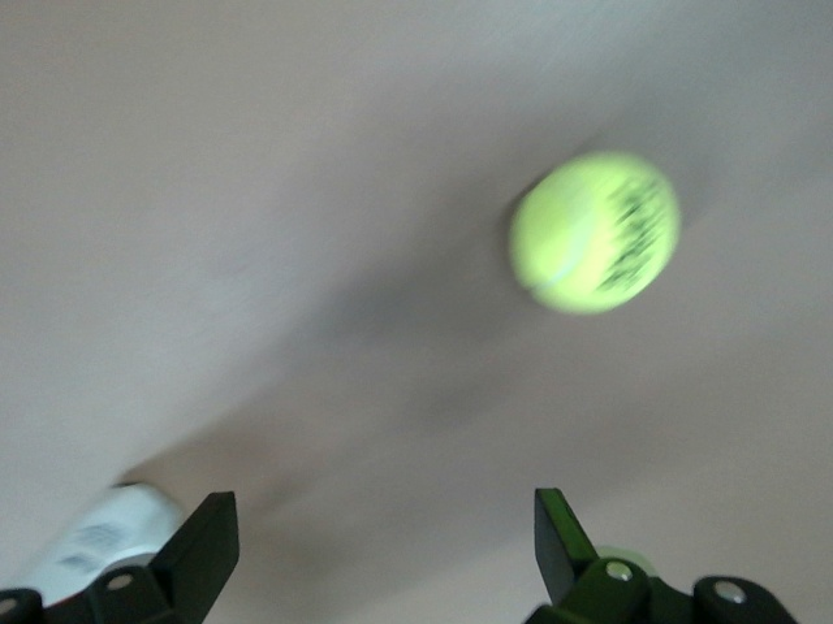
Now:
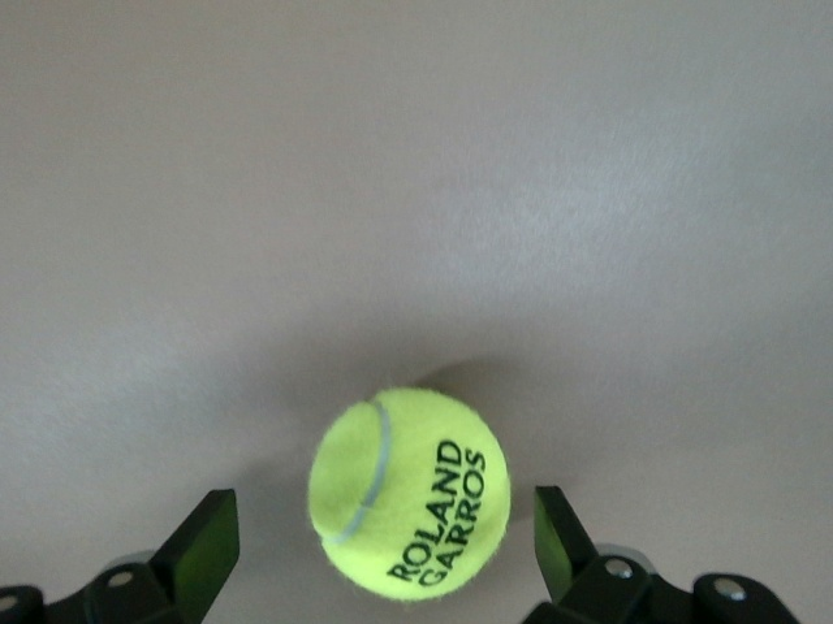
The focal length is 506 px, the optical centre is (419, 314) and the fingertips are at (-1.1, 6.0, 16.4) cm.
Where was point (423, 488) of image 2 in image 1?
[622, 216]
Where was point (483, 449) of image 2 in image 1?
[655, 178]
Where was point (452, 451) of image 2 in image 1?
[636, 183]
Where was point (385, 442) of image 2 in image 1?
[576, 204]
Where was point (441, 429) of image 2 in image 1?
[621, 173]
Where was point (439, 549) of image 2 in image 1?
[642, 253]
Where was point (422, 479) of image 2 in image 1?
[619, 211]
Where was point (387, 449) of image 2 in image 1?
[581, 206]
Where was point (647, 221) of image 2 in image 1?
out of view
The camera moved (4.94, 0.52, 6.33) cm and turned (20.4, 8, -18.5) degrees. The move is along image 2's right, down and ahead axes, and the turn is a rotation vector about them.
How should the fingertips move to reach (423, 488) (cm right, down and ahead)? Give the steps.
Match in image 1: (622, 216)
Lens distortion: small
Corrected for the turn = (622, 216) rotated by (-20.4, -8, 18.5) degrees = (538, 452)
Parallax in x = 538 - 423 = 115 px
Pixels from centre = 538 - 419 = 119 px
Depth = (focal length · move right - pixels from centre · move ahead) / parallax = (506 · 4.94 - 119 · 6.33) / 115 = (2499.64 - 753.27) / 115 = 1746.37 / 115 = 15.2 cm
Right of the camera = (x - centre x) · depth / focal length = (423 - 419) · 15.2 / 506 = 0.1 cm
Down from the camera = (y - centre y) · depth / focal length = (488 - 314) · 15.2 / 506 = 5.2 cm
From the fingertips = (right, down, depth) - fingertips = (0.1, 5.2, 15.2) - (-1.1, 6.0, 16.4) = (1.2, -0.8, -1.2) cm
Between the fingers? yes
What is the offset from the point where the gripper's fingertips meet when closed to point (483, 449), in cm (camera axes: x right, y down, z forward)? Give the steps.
Match in image 1: (655, 178)
Lens distortion: small
Corrected for the turn = (655, 178) rotated by (-20.4, -8, 18.5) degrees = (574, 427)
Parallax in x = 574 - 483 = 91 px
Pixels from centre = 574 - 419 = 155 px
Depth = (focal length · move right - pixels from centre · move ahead) / parallax = (506 · 4.94 - 155 · 6.33) / 91 = (2499.64 - 981.15) / 91 = 1518.49 / 91 = 16.7 cm
Right of the camera = (x - centre x) · depth / focal length = (483 - 419) · 16.7 / 506 = 2.1 cm
Down from the camera = (y - centre y) · depth / focal length = (449 - 314) · 16.7 / 506 = 4.5 cm
From the fingertips = (right, down, depth) - fingertips = (2.1, 4.5, 16.7) - (-1.1, 6.0, 16.4) = (3.2, -1.5, 0.3) cm
Between the fingers? maybe
